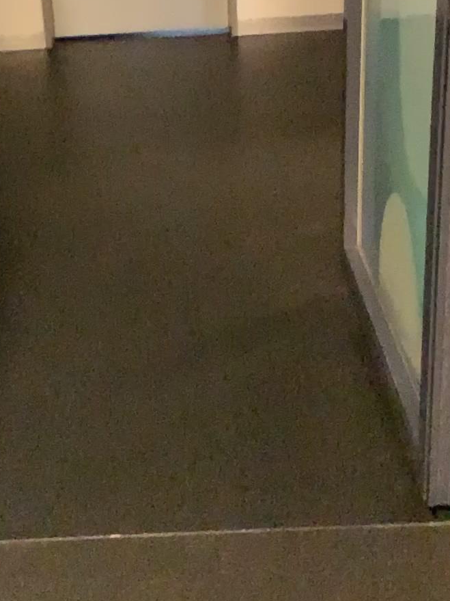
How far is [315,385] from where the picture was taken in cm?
264

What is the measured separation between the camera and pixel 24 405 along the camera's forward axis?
259 centimetres

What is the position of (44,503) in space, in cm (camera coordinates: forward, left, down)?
(224, 36, 40)

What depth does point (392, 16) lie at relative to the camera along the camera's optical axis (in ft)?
8.52

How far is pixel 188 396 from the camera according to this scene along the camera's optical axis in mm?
2620

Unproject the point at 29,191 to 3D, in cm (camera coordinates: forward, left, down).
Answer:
(371, 67, -37)

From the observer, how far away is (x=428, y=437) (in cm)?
217

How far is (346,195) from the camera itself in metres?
2.95

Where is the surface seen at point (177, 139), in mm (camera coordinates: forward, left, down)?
(4103, 176, -605)

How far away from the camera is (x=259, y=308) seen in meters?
2.98

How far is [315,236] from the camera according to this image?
132 inches

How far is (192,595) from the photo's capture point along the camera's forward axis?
6.62 feet
